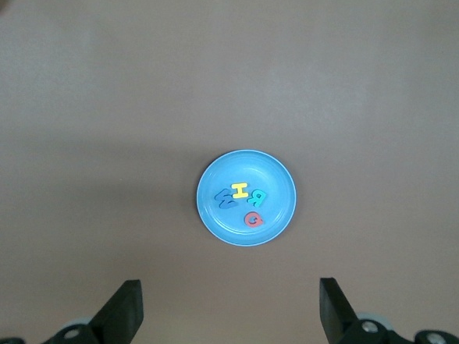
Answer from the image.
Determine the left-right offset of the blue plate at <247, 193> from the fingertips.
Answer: 6 millimeters right
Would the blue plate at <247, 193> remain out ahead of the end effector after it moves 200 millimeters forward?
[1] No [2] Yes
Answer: [2] Yes
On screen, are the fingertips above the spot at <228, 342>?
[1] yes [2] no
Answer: [1] yes
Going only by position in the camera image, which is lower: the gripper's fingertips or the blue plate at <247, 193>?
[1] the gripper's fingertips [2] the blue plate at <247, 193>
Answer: [1] the gripper's fingertips
